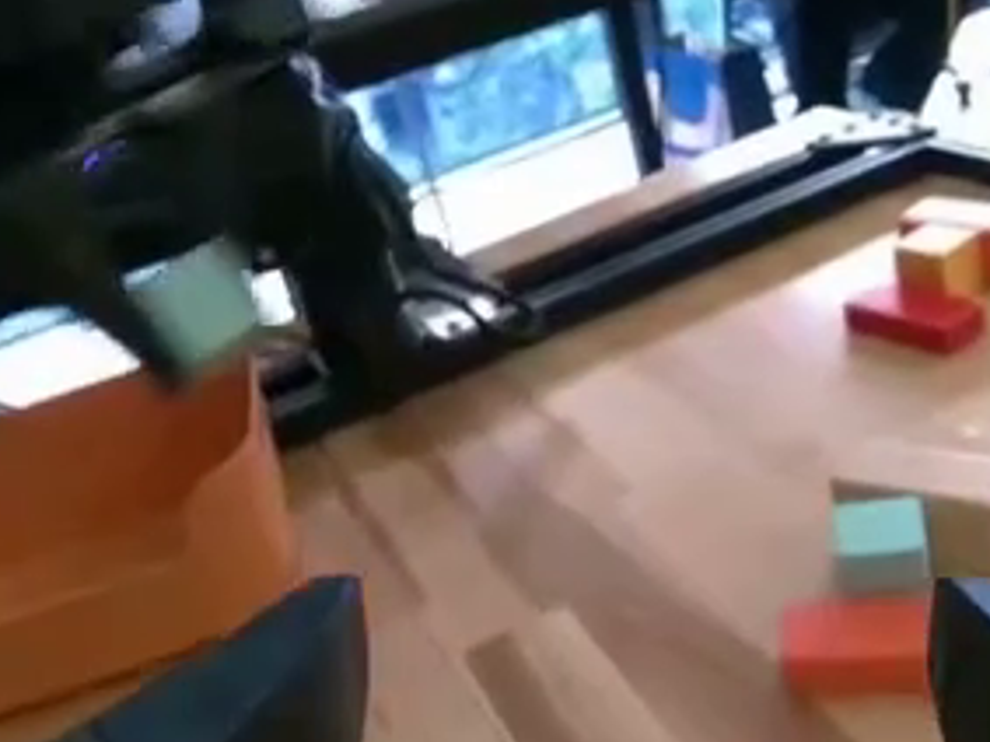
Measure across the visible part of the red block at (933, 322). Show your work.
Physical size ≈ 6.4 cm
Edges: (847, 306), (981, 331)
Size in pixels = √((981 - 847)² + (331 - 306)²) = 136 px
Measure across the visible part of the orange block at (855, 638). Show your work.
Physical size ≈ 3.0 cm
Edges: (855, 600), (855, 691)
Size in pixels = 691 - 600 = 91 px
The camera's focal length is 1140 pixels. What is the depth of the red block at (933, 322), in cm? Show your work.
Depth = focal length · physical size / size in pixels = 1140 · 6.4 / 136 = 53.6 cm
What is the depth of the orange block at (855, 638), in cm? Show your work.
Depth = focal length · physical size / size in pixels = 1140 · 3.0 / 91 = 37.6 cm
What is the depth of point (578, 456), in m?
0.526
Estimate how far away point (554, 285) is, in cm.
66.5
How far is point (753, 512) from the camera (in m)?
0.455
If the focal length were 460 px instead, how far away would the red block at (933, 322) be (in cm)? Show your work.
Depth = focal length · physical size / size in pixels = 460 · 6.4 / 136 = 21.6 cm
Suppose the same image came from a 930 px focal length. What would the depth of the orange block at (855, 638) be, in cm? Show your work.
Depth = focal length · physical size / size in pixels = 930 · 3.0 / 91 = 30.7 cm
